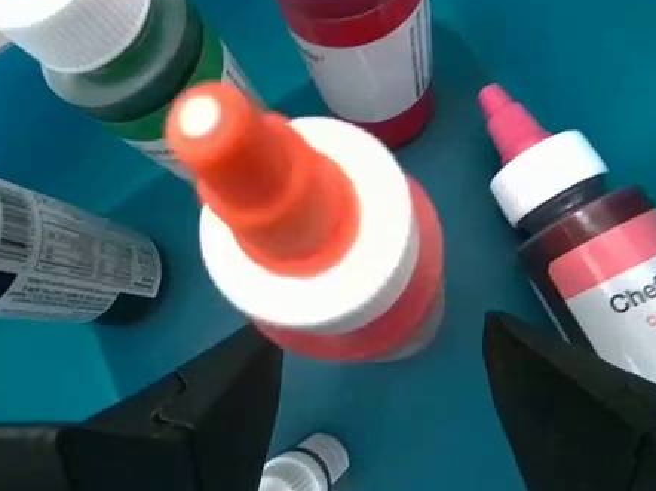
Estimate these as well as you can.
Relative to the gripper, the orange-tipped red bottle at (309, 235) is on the left.
